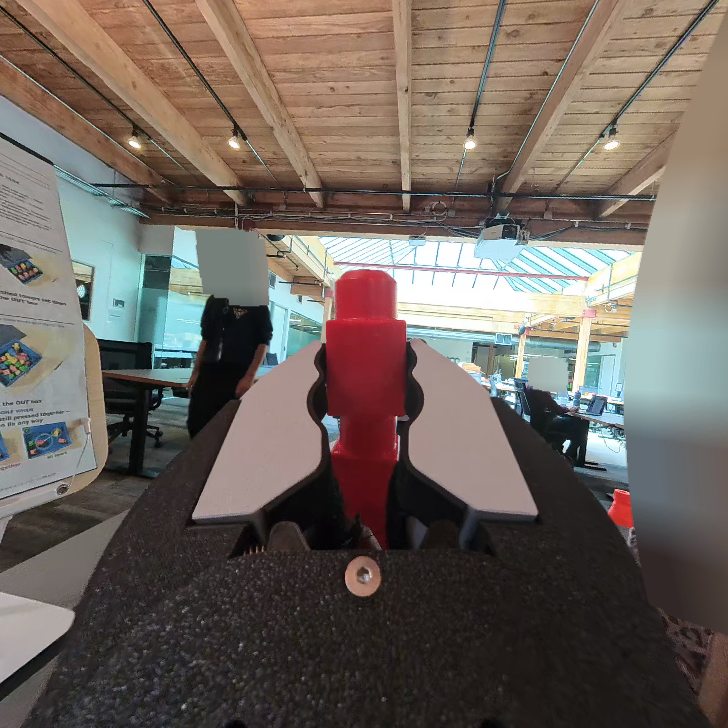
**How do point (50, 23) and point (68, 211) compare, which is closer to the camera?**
Point (50, 23), I think.

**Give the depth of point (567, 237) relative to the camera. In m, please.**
I'd estimate 4.06 metres.

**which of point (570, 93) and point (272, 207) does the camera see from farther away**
Point (272, 207) is further away.

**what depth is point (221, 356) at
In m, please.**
1.24 metres from the camera.

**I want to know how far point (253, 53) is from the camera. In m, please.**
Maybe 2.43 metres.

